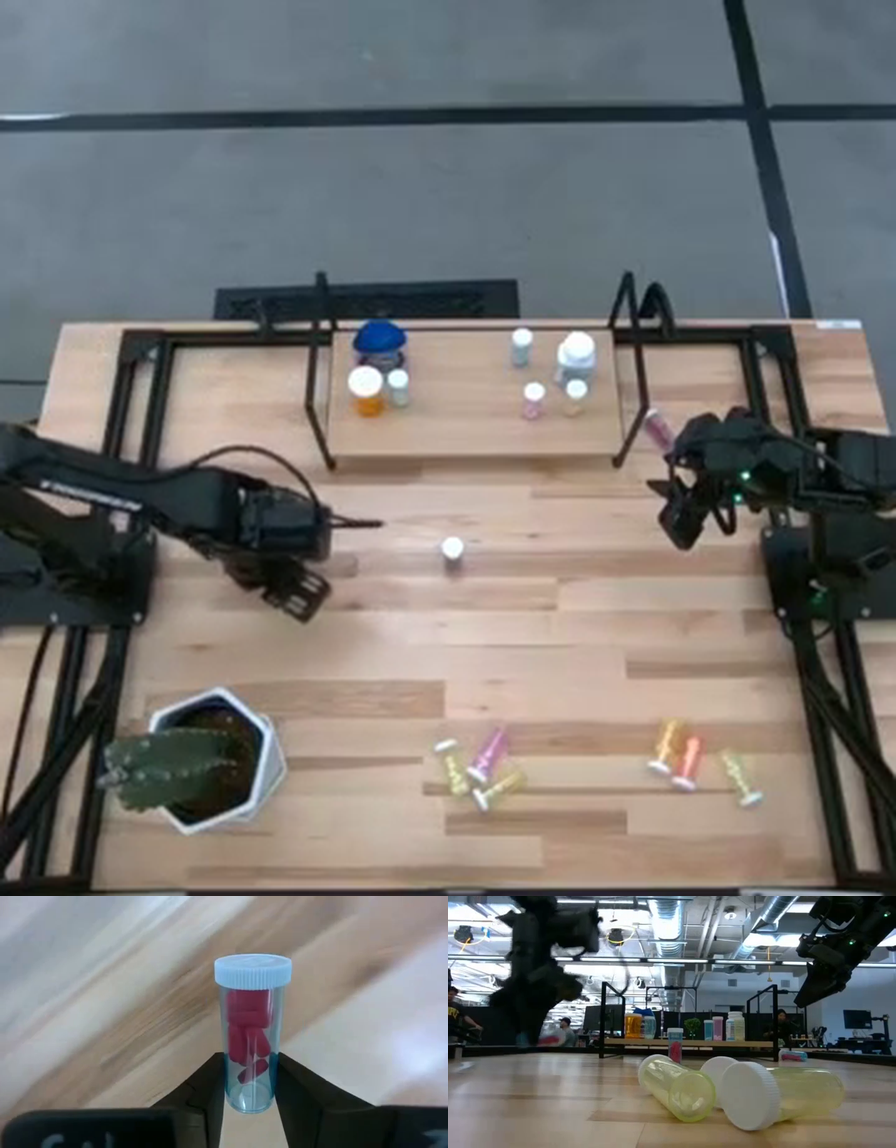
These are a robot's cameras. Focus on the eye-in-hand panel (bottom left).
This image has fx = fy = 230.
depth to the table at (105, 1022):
12.5 centimeters
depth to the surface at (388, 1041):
15.4 centimeters
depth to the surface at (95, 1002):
12.1 centimeters
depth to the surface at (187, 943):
11.8 centimeters
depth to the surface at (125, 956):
11.6 centimeters
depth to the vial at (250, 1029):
8.1 centimeters
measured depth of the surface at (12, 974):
11.2 centimeters
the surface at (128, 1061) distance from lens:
13.5 centimeters
